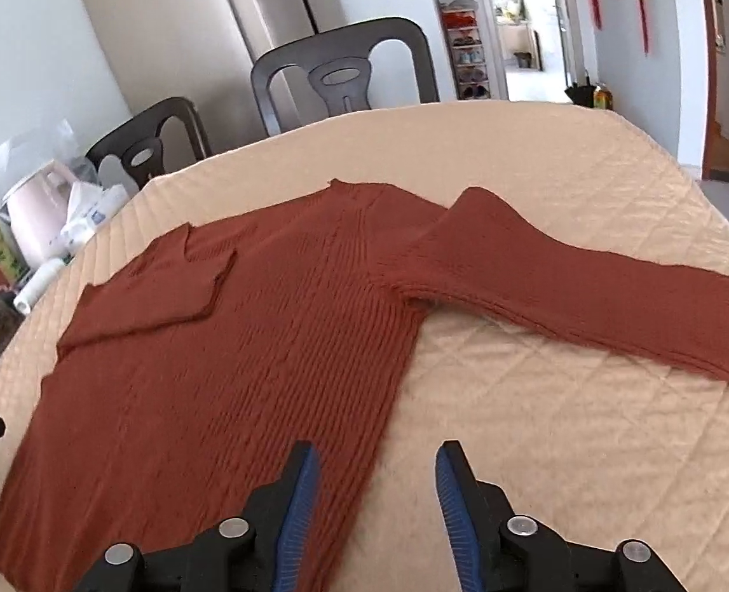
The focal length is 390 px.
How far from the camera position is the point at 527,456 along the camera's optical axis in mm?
140

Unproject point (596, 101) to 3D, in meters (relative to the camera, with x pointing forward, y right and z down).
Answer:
(2.479, 1.802, -1.642)

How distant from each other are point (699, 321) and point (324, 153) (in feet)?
1.514

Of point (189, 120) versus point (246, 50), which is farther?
point (246, 50)

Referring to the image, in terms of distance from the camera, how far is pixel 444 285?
0.644 ft

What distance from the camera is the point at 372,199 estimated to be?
0.327 metres

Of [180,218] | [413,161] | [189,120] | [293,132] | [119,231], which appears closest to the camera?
[413,161]

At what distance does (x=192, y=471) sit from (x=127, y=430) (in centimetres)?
7.2

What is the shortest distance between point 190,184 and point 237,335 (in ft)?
1.604

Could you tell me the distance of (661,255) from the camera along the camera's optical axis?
8.00 inches

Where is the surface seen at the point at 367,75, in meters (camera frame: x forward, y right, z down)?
(0.775, 0.004, -0.491)

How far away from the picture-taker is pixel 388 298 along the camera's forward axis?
21.6 cm

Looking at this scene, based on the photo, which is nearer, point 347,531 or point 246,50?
point 347,531

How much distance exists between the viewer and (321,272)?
263mm

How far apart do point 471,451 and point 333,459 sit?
2.34 inches

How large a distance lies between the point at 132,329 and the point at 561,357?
1.030 feet

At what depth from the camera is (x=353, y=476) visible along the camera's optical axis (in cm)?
14.9

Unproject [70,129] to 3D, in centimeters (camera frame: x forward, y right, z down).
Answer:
(83.4, -84.1, -52.6)

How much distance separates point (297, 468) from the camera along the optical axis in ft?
0.313

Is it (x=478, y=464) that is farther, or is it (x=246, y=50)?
(x=246, y=50)

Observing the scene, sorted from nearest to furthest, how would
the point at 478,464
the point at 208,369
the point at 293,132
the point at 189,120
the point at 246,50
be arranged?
1. the point at 478,464
2. the point at 208,369
3. the point at 293,132
4. the point at 189,120
5. the point at 246,50

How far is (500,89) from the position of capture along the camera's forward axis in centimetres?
278.9

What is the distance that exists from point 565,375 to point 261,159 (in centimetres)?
54.6
